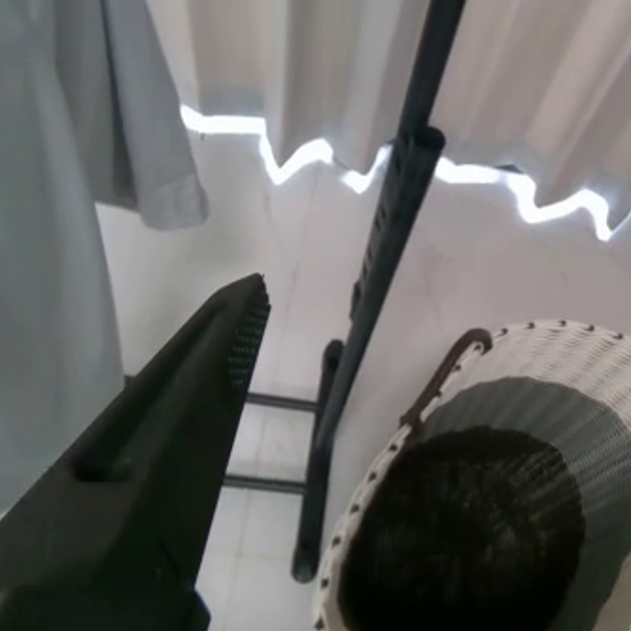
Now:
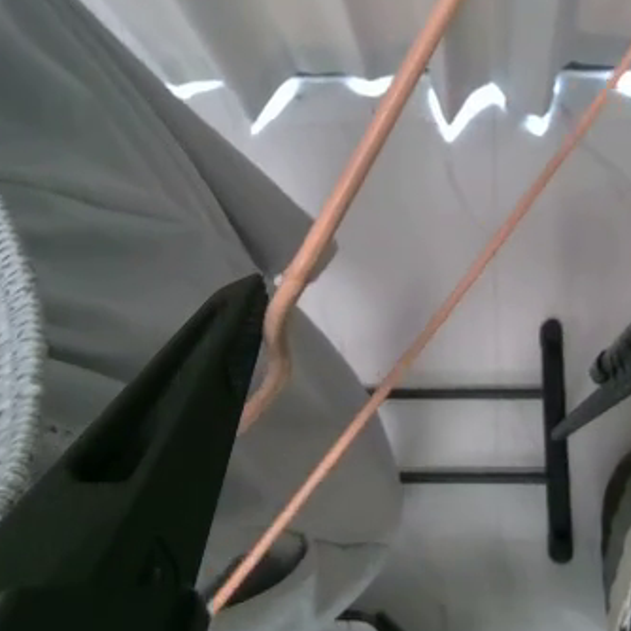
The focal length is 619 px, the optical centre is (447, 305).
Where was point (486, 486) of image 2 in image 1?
[238, 496]
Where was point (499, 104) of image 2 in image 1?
[326, 159]
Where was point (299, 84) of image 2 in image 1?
hidden
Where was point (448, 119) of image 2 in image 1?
[279, 163]
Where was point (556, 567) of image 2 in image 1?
[296, 586]
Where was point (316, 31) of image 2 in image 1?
[166, 44]
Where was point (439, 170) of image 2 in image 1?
[257, 200]
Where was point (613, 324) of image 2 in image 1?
[395, 358]
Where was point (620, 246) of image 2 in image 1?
[413, 294]
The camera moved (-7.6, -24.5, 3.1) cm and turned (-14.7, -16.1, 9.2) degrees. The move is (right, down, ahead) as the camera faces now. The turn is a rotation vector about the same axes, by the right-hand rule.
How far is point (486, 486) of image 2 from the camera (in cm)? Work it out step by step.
In image 1: (238, 496)
Lens distortion: small
Without the rotation = (238, 496) rotated by (14.7, 16.1, -9.2) degrees = (442, 341)
Shift in y = 341 - 486 = -145 px
Pixels from centre = 341 - 305 = 36 px
Depth = (focal length * move down - pixels from centre * move ahead) / shift = (619 * (-24.5) - 36 * 3.1) / (-145) = (-15165.5 - 111.6) / (-145) = -15277.1 / (-145) = 105.4 cm
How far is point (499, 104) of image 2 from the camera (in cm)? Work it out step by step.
In image 1: (326, 159)
Lens distortion: small
Without the rotation = (326, 159) rotated by (14.7, 16.1, -9.2) degrees = (462, -9)
Shift in y = -9 - 104 = -113 px
Pixels from centre = -9 - 305 = -314 px
Depth = (focal length * move down - pixels from centre * move ahead) / shift = (619 * (-24.5) - (-314) * 3.1) / (-113) = (-15165.5 - (-973.4)) / (-113) = -14192.1 / (-113) = 125.6 cm
